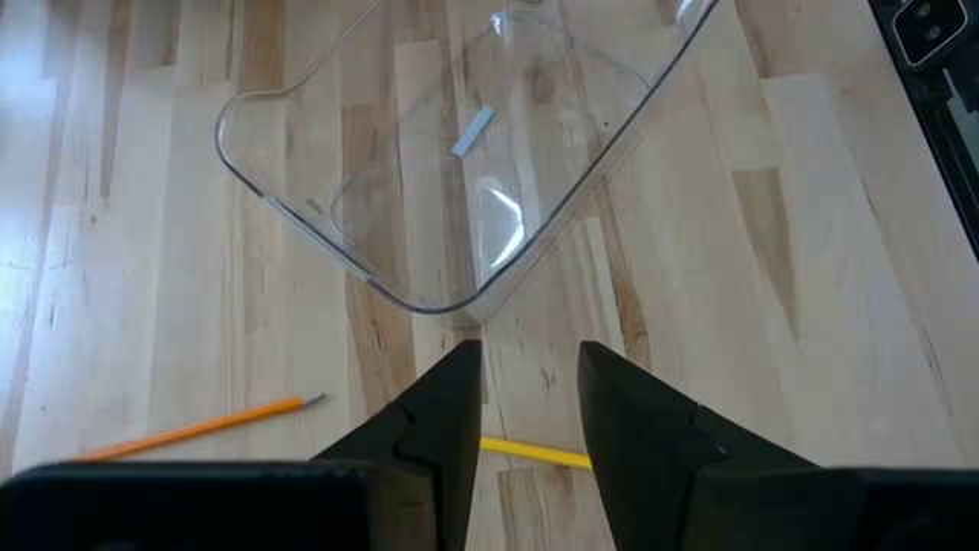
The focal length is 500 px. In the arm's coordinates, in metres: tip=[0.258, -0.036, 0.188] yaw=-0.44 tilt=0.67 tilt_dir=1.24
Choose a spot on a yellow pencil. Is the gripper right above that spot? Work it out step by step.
Yellow pencil: pixel (536, 450)
Spot straight below the gripper: (539, 414)
Gap right in the picture ≈ -0.003 m
Gap up in the picture ≈ -0.021 m
Picture right, in the arm's axes = (cos(yaw), sin(yaw)) = (cos(-0.44), sin(-0.44)) = (0.905, -0.426)
Picture up, in the arm's axes = (-sin(yaw), cos(yaw)) = (0.426, 0.905)
Move = gap right × picture right + gap up × picture up = -0.003 × (0.905, -0.426) + (-0.021) × (0.426, 0.905) = (-0.012, -0.018) m
Goal = tip + move = (0.258, -0.036) + (-0.012, -0.018) = (0.246, -0.054) m
Distance to move = √((-0.012)² + (-0.018)²) = 0.022 m
Lined up (within 0.02 m)? 0.022 ≥ 0.02, so no
